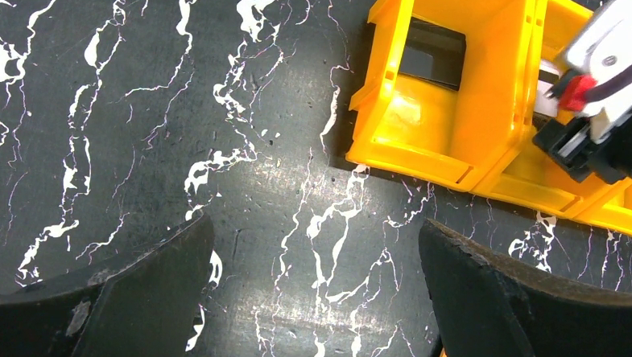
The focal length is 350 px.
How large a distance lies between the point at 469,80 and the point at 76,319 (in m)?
0.35

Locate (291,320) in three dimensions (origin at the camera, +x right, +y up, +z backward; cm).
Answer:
(-2.0, -11.9, -29.0)

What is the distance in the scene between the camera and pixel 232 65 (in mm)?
299

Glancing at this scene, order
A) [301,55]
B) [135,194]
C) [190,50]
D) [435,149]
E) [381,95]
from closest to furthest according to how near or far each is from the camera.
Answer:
[381,95], [135,194], [190,50], [301,55], [435,149]

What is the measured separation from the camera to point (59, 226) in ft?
0.83

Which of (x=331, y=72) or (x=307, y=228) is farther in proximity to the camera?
(x=331, y=72)

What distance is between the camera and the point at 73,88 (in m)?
0.27

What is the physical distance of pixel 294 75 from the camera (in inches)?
12.31

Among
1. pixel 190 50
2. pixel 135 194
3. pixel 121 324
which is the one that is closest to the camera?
pixel 121 324

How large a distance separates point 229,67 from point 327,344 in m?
0.25

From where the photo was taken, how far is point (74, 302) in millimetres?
65

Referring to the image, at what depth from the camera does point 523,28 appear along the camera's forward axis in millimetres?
283

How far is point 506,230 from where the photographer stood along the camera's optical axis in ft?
1.16

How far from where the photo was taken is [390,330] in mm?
311

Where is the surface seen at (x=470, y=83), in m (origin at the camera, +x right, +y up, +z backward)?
(0.149, 0.092, -0.333)

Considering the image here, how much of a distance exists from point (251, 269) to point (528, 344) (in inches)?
9.46

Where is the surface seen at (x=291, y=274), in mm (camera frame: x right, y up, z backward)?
(-21, -82, -294)

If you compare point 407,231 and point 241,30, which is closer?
point 241,30

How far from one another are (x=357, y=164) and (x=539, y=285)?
0.25 meters

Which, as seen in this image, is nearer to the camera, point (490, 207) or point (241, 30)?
point (241, 30)

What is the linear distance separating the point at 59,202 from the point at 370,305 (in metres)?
0.26

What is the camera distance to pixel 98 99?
0.885 ft
